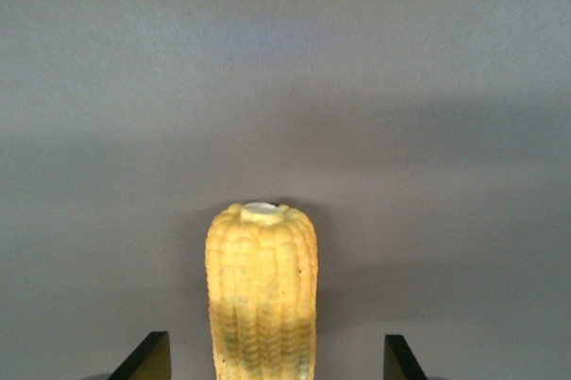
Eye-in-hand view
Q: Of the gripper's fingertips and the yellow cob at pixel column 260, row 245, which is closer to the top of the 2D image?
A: The yellow cob at pixel column 260, row 245 is closer to the top edge than the gripper's fingertips.
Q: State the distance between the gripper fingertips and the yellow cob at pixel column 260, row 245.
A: My estimate: 2.0 in.
